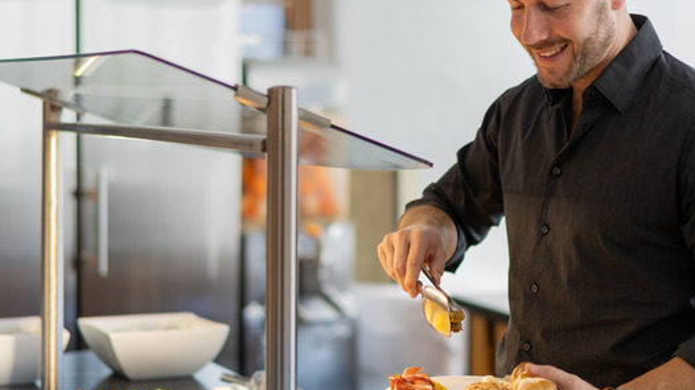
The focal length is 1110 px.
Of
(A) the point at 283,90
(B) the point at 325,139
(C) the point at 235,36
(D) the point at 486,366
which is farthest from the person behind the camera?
(C) the point at 235,36

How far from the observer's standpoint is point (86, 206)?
3928 mm

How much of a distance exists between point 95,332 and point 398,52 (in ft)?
11.1

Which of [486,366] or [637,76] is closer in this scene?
[637,76]

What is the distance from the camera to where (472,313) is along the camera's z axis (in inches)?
129

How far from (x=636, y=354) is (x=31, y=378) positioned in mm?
1262

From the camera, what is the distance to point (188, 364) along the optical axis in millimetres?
2251

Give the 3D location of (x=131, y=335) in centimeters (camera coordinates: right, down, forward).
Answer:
(-43, 28, 220)

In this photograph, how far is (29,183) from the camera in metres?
3.82

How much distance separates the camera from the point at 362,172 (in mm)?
5325

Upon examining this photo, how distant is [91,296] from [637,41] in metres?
2.85

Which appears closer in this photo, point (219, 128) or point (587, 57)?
point (587, 57)

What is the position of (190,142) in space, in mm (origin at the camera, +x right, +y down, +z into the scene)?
(-176, -59, 1254)

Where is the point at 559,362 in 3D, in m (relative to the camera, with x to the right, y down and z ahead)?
(0.29, 0.23, 1.51)

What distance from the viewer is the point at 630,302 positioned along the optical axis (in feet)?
4.68

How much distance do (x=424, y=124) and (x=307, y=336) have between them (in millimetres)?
1506

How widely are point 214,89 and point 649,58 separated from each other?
602 mm

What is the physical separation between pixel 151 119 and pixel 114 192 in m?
2.30

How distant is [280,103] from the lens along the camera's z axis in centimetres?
109

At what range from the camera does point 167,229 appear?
4.04m

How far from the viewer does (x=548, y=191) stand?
60.1 inches

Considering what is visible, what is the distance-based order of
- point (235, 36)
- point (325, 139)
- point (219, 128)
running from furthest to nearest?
point (235, 36)
point (219, 128)
point (325, 139)

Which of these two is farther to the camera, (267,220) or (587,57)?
(587,57)
